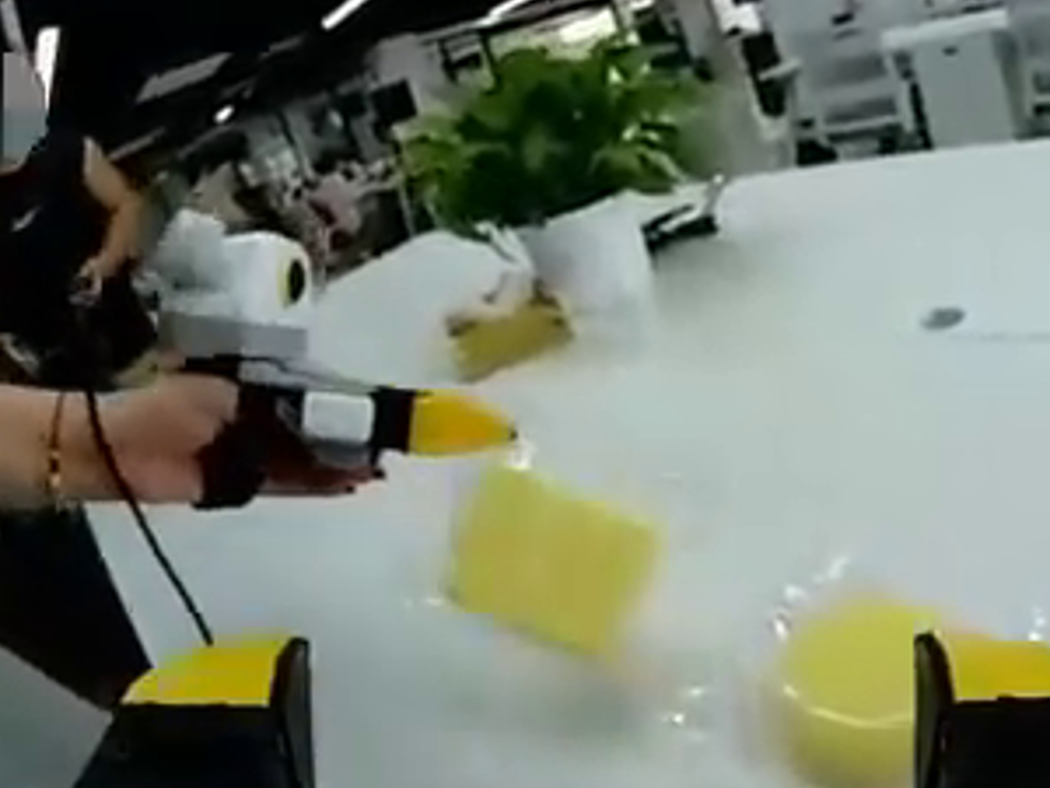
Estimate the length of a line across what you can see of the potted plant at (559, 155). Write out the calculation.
Real size ≈ 26.6 cm
Endpoints: (512, 232), (629, 45)
Size in pixels = √((629 − 512)² + (232 − 45)²) = 221 px
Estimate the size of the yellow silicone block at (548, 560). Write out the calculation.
Real size ≈ 9.0 cm
Endpoints: (461, 525), (639, 598)
Size in pixels = √((639 − 461)² + (598 − 525)²) = 192 px
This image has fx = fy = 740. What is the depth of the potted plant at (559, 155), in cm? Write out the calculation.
Depth = focal length × real size ÷ size in pixels = 740 × 26.6 ÷ 221 = 89.1 cm
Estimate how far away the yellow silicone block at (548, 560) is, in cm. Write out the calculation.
Depth = focal length × real size ÷ size in pixels = 740 × 9.0 ÷ 192 = 34.7 cm
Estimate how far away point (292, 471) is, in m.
0.346
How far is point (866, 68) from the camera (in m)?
3.297
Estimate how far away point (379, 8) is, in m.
5.205
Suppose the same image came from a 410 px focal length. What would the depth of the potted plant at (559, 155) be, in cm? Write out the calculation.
Depth = focal length × real size ÷ size in pixels = 410 × 26.6 ÷ 221 = 49.3 cm
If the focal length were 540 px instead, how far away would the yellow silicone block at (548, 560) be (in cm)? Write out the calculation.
Depth = focal length × real size ÷ size in pixels = 540 × 9.0 ÷ 192 = 25.3 cm
